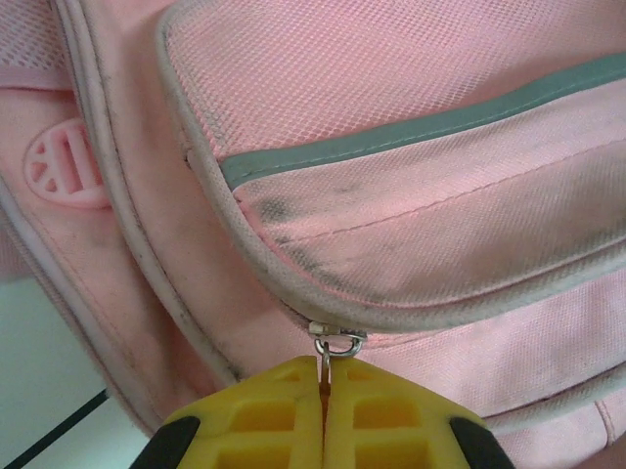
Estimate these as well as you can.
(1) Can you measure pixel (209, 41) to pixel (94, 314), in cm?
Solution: 8.7 cm
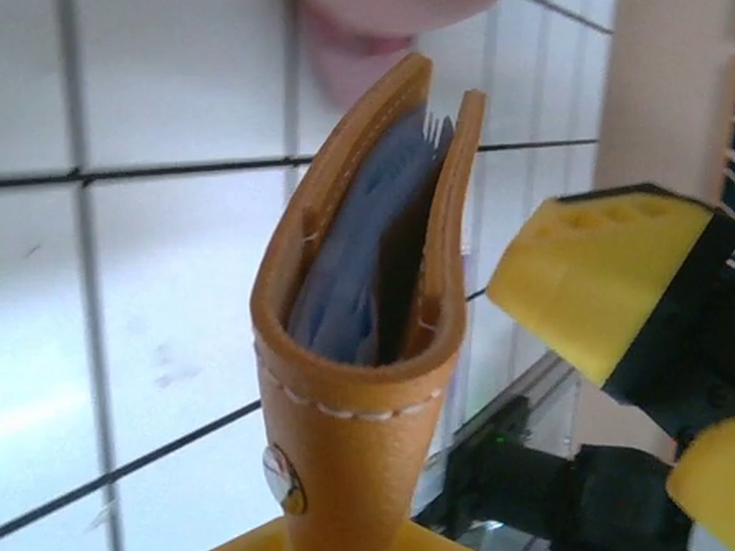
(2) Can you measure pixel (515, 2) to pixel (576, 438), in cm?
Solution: 54.0 cm
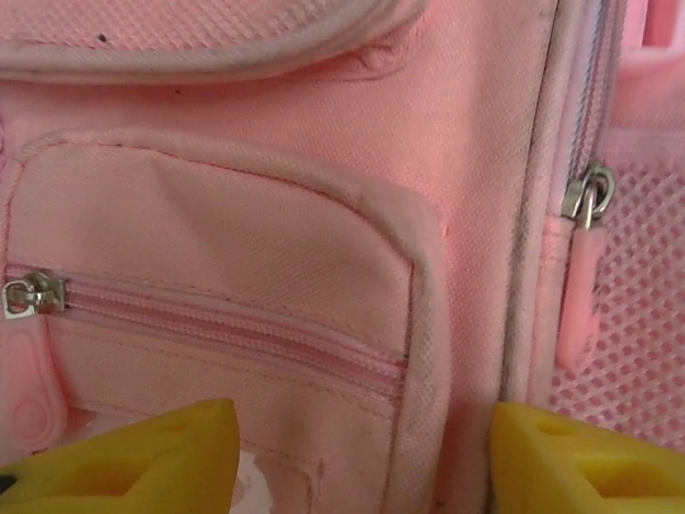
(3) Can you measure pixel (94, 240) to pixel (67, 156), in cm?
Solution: 2.0 cm
